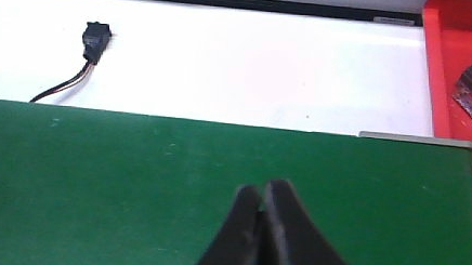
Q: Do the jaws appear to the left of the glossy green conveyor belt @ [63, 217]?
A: No
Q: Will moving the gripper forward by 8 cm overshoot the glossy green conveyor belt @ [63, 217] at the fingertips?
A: No
